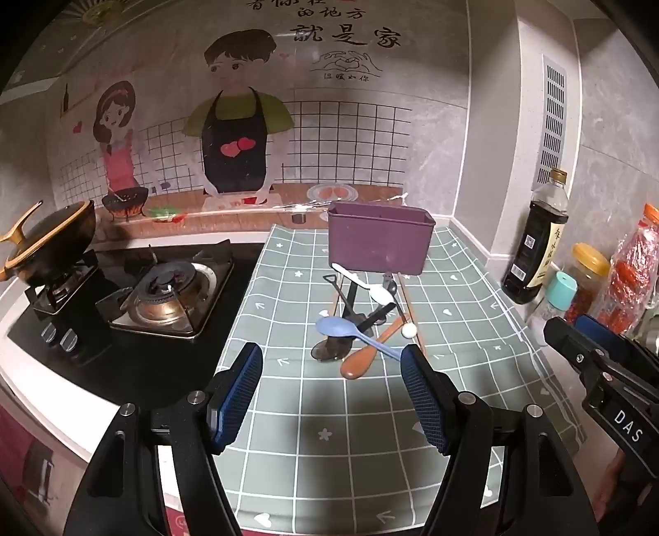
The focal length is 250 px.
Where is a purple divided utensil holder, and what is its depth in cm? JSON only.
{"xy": [371, 237], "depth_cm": 42.8}
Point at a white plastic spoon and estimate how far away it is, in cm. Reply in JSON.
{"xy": [378, 292], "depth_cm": 39.8}
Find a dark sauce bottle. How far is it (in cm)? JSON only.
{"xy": [534, 246], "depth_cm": 33.2}
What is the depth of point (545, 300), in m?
0.286
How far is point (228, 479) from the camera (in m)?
0.168
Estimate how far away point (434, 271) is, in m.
0.470
